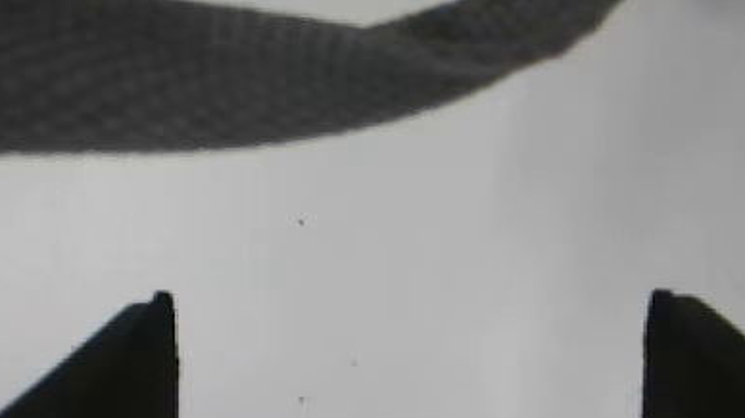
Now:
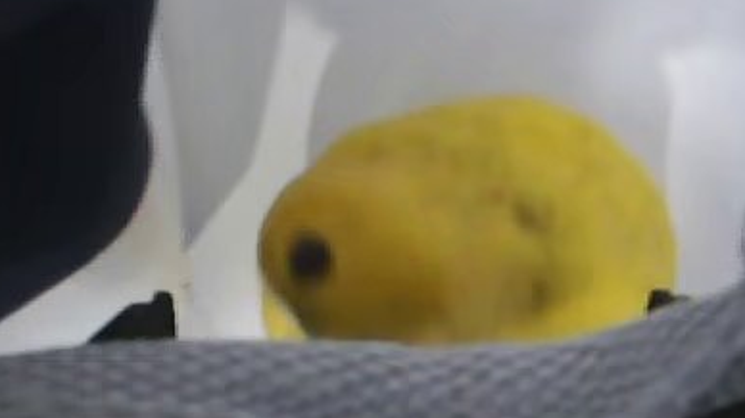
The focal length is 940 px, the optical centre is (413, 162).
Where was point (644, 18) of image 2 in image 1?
out of view
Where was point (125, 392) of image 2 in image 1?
on the gripper
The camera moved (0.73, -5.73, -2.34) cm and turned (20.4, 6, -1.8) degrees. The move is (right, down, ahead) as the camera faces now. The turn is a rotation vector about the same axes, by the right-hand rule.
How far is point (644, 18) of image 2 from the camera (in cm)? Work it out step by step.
Same point in image 1: out of view, so can't triangulate
Estimated depth ≈ 19.9 cm
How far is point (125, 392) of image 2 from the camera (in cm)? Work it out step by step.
Same point in image 1: it moves with the camera, so can't triangulate
Estimated depth ≈ 9.9 cm
